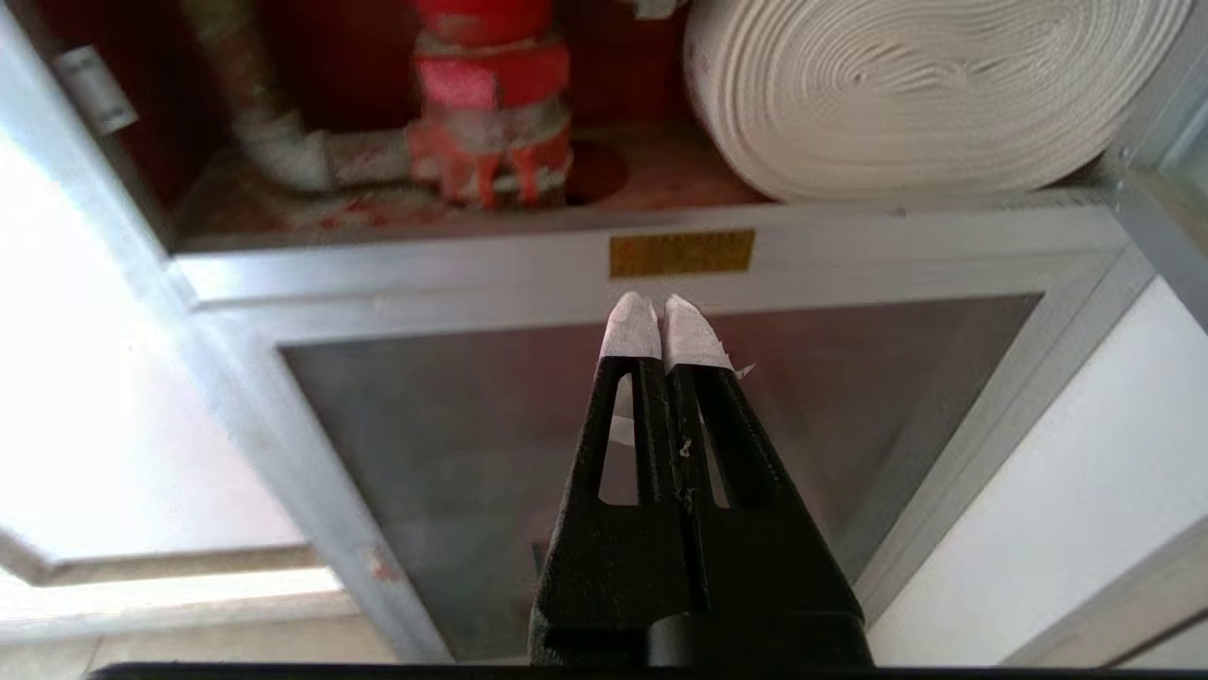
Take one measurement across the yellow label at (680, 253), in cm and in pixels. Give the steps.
True size ≈ 9.1 cm
Opposite edges: (609, 258), (751, 250)
Apparent size = √((751 − 609)² + (258 − 250)²) = 142 px
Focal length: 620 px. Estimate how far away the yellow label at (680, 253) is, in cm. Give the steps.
Distance from the camera = focal length × true size / apparent size = 620 × 9.1 / 142 = 39.7 cm
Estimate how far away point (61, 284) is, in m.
0.632
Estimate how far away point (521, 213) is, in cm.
39.3
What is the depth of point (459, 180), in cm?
40.0
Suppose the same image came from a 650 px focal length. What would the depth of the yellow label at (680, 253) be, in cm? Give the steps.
Distance from the camera = focal length × true size / apparent size = 650 × 9.1 / 142 = 41.7 cm
